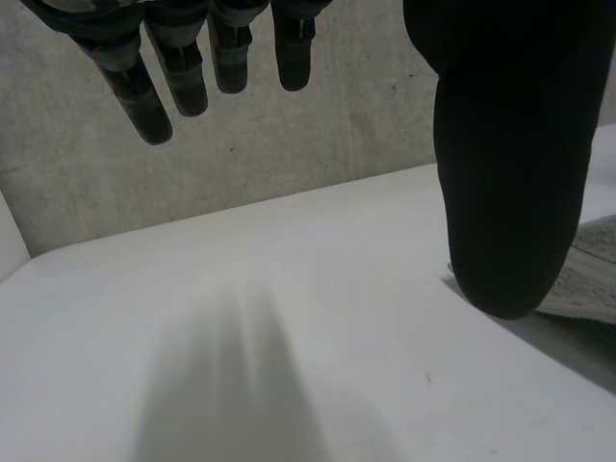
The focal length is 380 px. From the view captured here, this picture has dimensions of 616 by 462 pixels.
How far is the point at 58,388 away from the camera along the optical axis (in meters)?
0.256

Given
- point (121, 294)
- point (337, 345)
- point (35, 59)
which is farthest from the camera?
point (35, 59)

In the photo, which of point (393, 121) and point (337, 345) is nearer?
point (337, 345)

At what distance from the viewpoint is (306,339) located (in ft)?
0.860

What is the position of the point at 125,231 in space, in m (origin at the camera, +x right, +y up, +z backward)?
(-0.313, 0.005, -0.642)

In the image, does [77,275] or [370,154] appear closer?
[77,275]

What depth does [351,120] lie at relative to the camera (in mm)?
683

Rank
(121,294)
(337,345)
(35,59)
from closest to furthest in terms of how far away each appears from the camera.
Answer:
(337,345), (121,294), (35,59)

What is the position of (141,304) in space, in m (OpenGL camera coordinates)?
(-0.160, -0.067, -0.359)

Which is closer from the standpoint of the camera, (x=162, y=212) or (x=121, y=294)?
(x=121, y=294)

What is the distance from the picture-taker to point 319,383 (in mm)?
219

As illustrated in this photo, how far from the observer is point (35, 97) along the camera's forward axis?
0.558 m

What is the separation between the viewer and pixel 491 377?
0.202 m

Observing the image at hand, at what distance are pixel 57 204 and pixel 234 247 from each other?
35.1cm

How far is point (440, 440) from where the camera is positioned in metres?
0.171

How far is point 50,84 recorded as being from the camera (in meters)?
0.558

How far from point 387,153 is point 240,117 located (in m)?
0.280

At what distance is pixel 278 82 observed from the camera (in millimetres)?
633

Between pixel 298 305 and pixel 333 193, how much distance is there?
1.194 ft

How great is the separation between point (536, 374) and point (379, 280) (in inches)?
5.63

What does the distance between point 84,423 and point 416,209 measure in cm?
40.7

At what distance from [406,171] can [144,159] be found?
1.519 feet

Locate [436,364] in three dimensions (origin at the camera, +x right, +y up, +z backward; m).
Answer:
(0.074, -0.075, -0.218)
